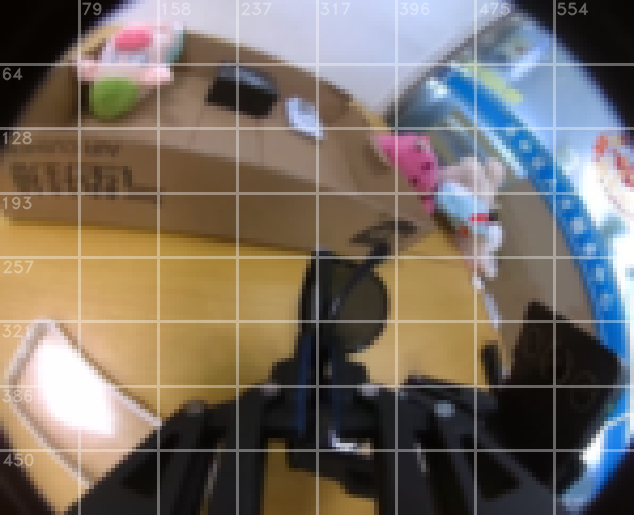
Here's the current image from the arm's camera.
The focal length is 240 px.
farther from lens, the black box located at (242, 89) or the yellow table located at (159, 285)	the black box
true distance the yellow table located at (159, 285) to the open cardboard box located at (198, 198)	2.6in
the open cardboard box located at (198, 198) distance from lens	5.5in
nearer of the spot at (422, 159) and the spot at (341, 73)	the spot at (422, 159)
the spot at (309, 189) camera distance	6.2in
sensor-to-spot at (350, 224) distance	8.3in
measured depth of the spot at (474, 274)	22.5in
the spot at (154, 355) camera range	4.9in
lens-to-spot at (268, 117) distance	12.5in
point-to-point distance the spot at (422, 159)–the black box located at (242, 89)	15.2in
